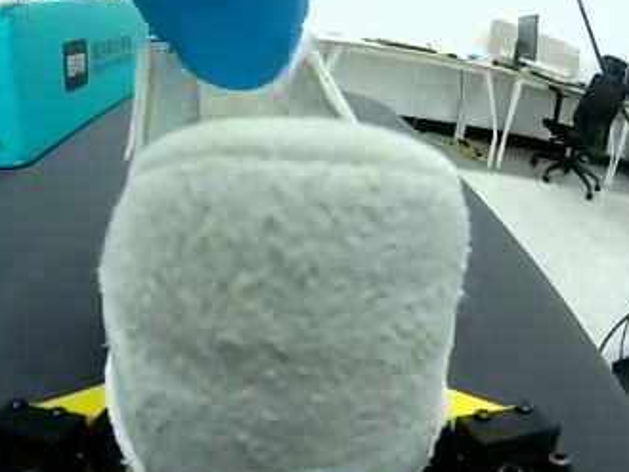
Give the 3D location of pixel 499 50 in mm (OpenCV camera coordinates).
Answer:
(1652, -1597, 2980)

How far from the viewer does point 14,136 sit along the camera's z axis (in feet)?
0.923

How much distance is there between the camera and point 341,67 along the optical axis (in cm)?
312.5

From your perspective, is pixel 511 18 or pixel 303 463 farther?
pixel 511 18

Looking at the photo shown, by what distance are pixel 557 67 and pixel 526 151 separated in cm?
89.6

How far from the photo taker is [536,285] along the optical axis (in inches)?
8.86

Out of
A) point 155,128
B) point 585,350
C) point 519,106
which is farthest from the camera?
point 519,106

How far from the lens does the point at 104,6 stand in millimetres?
401

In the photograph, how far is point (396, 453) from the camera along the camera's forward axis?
0.214ft

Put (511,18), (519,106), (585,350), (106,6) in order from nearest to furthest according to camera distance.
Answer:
(585,350)
(106,6)
(511,18)
(519,106)

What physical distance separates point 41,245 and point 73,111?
253 mm

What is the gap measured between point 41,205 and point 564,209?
9.396 feet

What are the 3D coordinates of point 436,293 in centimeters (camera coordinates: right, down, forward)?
(1.9, 0.9, 6.1)

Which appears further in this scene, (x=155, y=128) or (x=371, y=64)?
(x=371, y=64)

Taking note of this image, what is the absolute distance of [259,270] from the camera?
0.179 feet

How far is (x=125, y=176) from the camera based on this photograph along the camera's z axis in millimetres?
296

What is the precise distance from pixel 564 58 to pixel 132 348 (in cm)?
419.7

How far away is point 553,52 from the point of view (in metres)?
2.975

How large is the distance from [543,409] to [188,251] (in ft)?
0.547

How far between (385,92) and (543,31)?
67.58 inches

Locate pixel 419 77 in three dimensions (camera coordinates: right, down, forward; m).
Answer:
(0.929, -1.359, 3.207)

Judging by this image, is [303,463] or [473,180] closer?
[303,463]

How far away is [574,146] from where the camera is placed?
2.585 m
